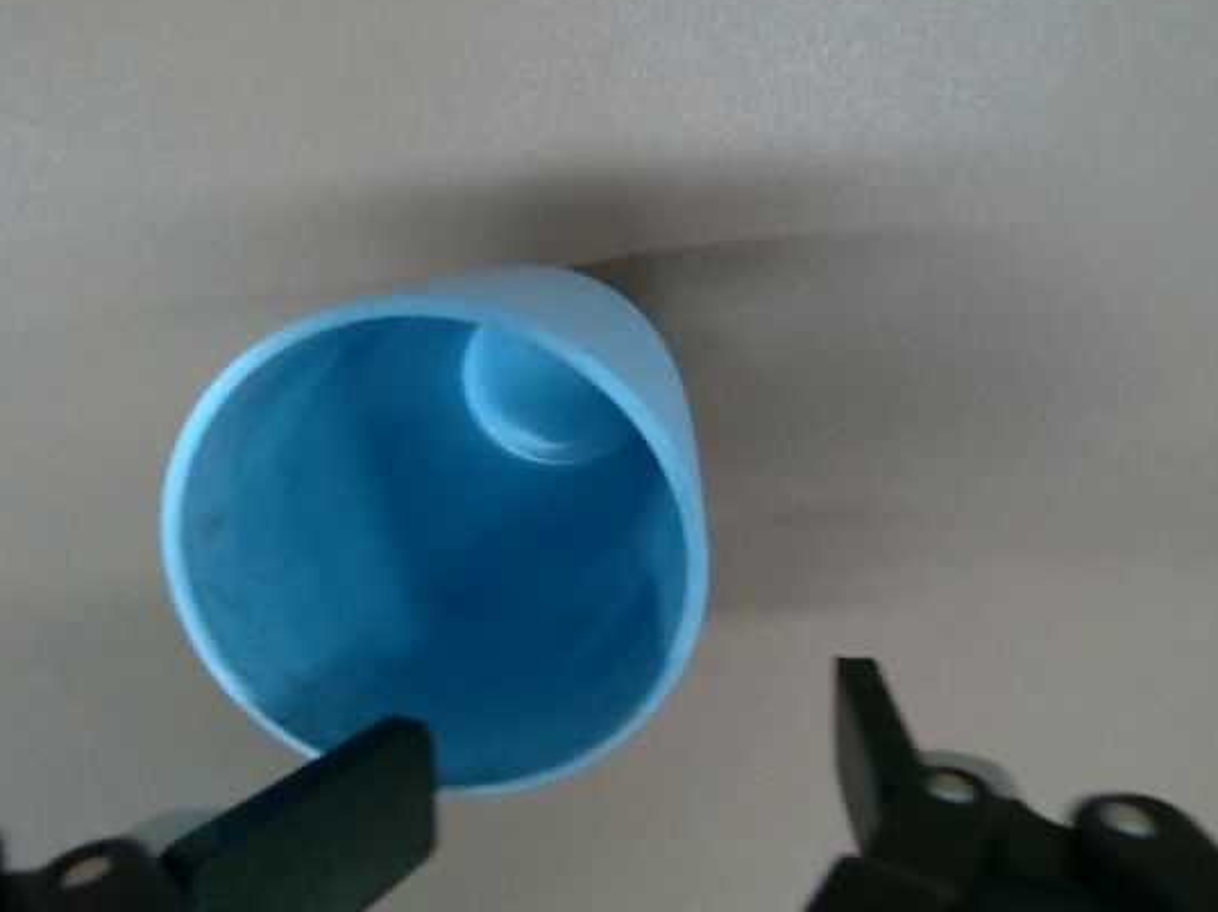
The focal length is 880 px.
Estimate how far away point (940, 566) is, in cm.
24.2
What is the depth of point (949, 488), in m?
0.237
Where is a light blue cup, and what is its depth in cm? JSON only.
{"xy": [434, 497], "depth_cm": 21.5}
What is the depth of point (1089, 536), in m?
0.239
